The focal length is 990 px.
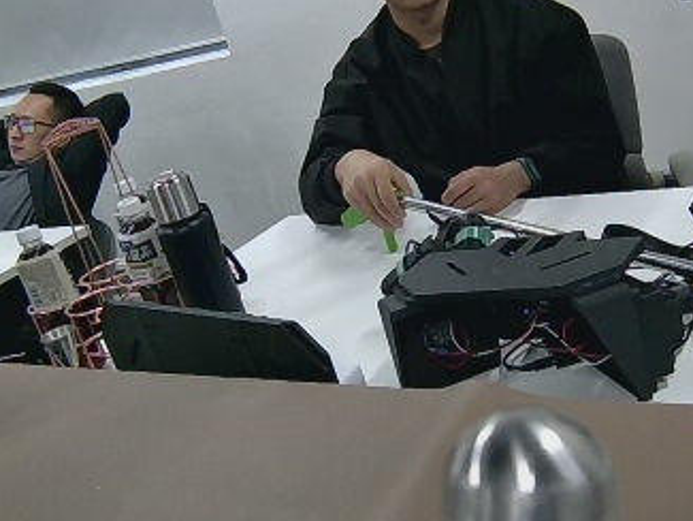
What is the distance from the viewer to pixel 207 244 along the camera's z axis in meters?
1.311

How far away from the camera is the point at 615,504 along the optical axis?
4.42 inches

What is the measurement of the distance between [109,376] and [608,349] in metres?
0.534

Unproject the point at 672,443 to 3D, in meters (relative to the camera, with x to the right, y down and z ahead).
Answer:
(0.221, 0.124, 0.651)

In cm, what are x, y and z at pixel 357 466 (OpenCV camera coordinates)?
(0.9, 15.8, 75.8)

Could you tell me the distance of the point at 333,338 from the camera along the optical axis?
1279mm

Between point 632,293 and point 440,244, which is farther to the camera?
point 440,244

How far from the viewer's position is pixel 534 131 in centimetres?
171.4

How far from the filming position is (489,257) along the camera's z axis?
3.350 ft

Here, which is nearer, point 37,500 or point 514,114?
point 37,500

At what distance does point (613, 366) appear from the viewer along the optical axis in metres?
0.945

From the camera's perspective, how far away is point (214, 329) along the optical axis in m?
1.039

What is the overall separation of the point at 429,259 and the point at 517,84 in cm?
74.8

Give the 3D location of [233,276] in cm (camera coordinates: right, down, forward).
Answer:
(-15.2, 2.2, 136.0)

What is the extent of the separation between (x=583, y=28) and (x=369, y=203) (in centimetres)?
58.2

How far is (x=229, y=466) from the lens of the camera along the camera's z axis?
82.3 cm

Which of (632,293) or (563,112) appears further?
(563,112)

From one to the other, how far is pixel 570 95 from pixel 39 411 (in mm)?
1062

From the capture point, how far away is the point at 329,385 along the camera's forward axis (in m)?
0.902

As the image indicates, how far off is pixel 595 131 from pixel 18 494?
1176 millimetres

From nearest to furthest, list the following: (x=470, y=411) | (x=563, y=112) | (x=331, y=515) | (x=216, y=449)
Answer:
(x=331, y=515) < (x=470, y=411) < (x=216, y=449) < (x=563, y=112)

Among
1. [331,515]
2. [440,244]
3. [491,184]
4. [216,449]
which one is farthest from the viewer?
[491,184]

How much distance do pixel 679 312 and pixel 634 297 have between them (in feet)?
0.262
